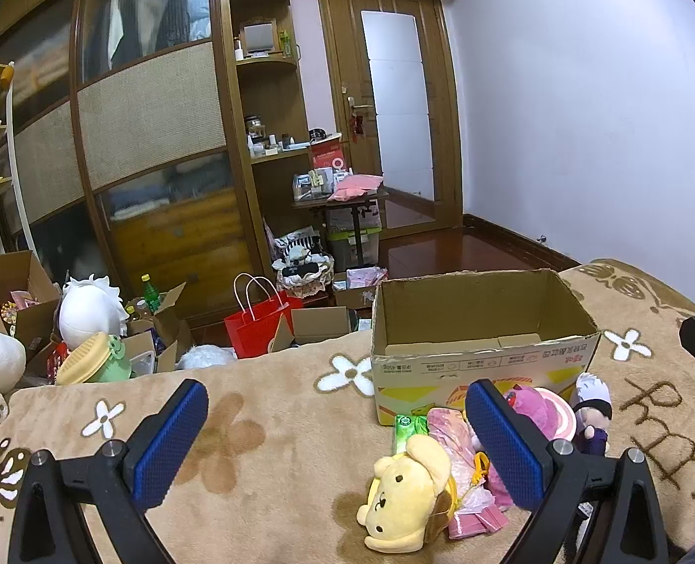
> What depth does the camera see the wardrobe @ 142,134 at?
A) 91.0 cm
B) 797.9 cm
C) 187.6 cm
D) 386.9 cm
A)
> What distance separates the spot at 332,32 from the camera?
A) 289.7 cm
B) 142.3 cm
B)
> 46 cm — is the cluttered small table @ 341,198 closer than that to the camera?
A) No
B) Yes
A)
> distance from camera to the open cardboard box @ 482,317?
A) 17.8 cm
B) 38.9 cm
C) 85.0 cm
B)
> Calculate the distance from the red paper bag @ 256,319 to the wardrobe @ 142,134.
A) 455.2 cm
B) 264.7 cm
C) 89.5 cm
D) 153.9 cm
C)
> What's the z-distance of the green tissue pack @ 408,428 from the camera?
A) 54.5 cm
B) 14.2 cm
C) 27.8 cm
C)
> Length of the straight line joining the yellow dog plush @ 408,495 and the cluttered small table @ 341,198?
A) 105.7 cm
B) 208.1 cm
A)
